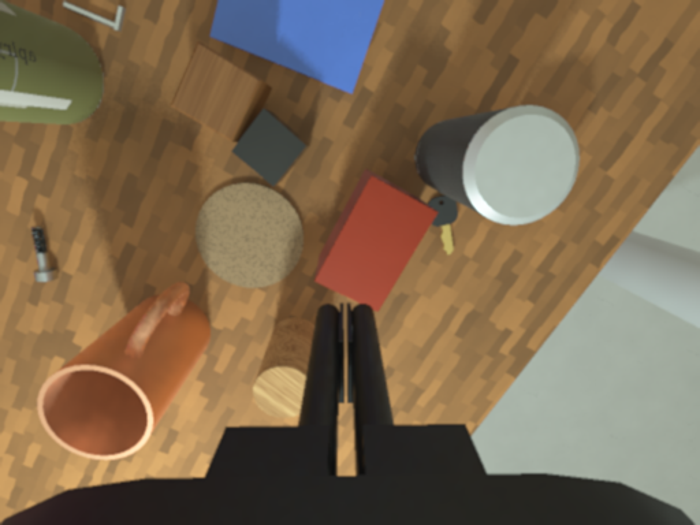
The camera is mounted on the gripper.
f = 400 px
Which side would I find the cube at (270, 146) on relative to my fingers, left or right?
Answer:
left
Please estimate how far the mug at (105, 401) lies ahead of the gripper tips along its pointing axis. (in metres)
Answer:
0.120
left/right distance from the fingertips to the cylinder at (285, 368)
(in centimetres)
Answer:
left 4.1
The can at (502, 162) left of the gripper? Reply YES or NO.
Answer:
NO
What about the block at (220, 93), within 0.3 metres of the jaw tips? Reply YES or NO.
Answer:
YES
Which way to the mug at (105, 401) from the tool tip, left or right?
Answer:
left
